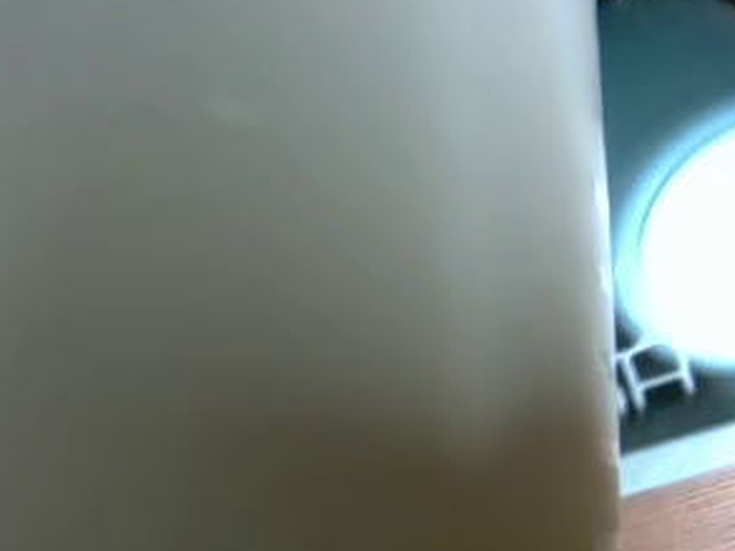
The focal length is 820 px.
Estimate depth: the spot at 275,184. around 7 centimetres
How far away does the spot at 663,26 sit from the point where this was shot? around 19 centimetres
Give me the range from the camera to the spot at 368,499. around 7 centimetres
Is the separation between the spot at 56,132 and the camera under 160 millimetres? yes
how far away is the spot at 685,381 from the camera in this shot around 28 centimetres
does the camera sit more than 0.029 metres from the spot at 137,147 yes
